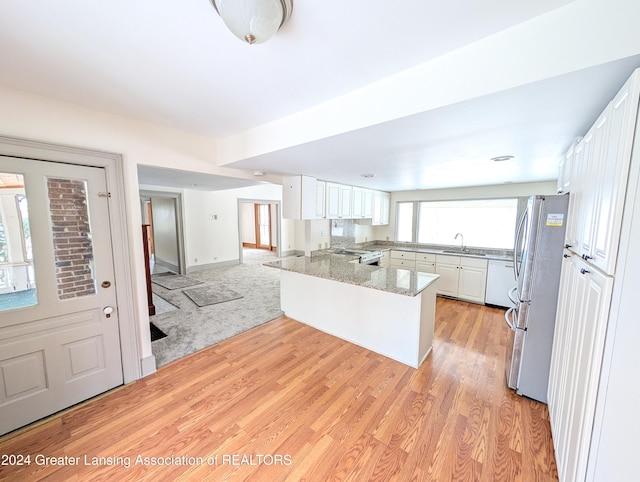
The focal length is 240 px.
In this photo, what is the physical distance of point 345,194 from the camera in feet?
14.6

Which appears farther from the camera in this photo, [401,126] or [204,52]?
[401,126]

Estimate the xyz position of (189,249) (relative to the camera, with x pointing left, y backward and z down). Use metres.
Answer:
(3.33, -6.19, 0.22)

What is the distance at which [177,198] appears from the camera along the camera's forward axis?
5.95 metres

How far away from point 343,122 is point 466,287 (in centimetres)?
393

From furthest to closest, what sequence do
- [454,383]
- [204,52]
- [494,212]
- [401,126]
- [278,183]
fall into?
[494,212] → [278,183] → [454,383] → [401,126] → [204,52]

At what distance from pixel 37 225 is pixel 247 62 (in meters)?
1.90

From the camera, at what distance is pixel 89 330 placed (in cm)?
201

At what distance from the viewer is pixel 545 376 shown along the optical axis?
1984mm

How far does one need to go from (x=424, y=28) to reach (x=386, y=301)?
229 cm

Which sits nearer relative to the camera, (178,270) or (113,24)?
(113,24)

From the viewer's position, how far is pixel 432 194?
17.0 feet

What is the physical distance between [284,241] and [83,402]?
250 inches

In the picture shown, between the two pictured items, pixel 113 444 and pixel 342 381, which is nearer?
pixel 113 444

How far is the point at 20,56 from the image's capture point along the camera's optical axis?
128cm

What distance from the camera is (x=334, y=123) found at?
1.71 metres

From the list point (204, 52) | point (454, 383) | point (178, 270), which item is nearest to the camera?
point (204, 52)

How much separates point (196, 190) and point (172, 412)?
5376 mm

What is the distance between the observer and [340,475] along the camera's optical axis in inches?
57.3

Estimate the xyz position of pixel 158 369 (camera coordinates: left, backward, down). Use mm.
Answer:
(1619, -2428, 1288)

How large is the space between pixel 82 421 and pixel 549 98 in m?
3.66

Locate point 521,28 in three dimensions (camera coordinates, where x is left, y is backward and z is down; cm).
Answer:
(-87, -104, -91)

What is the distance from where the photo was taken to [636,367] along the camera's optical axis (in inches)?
34.1
